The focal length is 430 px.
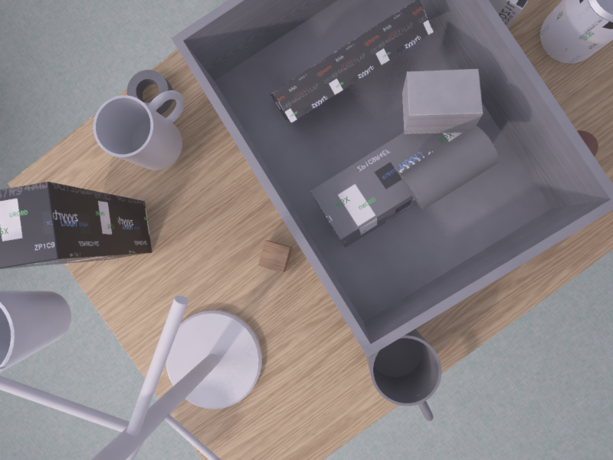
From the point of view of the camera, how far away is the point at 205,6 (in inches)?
52.42

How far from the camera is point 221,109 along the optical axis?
1.496 feet

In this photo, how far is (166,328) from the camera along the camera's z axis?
0.955 feet

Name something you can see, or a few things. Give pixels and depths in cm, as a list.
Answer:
- mug (132, 130): 57.4 cm
- box (352, 61): 47.1 cm

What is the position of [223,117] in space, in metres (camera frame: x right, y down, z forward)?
(-0.089, -0.120, 0.456)

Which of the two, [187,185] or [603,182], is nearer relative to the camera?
[603,182]

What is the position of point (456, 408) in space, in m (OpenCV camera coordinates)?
(0.439, 0.522, 1.248)

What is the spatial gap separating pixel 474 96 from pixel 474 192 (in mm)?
146

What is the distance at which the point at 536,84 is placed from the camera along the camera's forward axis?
43.3 centimetres

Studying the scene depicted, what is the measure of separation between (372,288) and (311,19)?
1.205ft

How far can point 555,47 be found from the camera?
1.721 feet

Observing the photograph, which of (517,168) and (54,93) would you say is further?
(54,93)

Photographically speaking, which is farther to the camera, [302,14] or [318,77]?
[302,14]

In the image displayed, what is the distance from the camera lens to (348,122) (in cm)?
56.3

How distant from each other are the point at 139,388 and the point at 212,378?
0.91 metres

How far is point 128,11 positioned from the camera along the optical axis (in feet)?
4.43

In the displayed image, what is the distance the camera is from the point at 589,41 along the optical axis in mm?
486

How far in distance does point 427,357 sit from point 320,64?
364 millimetres
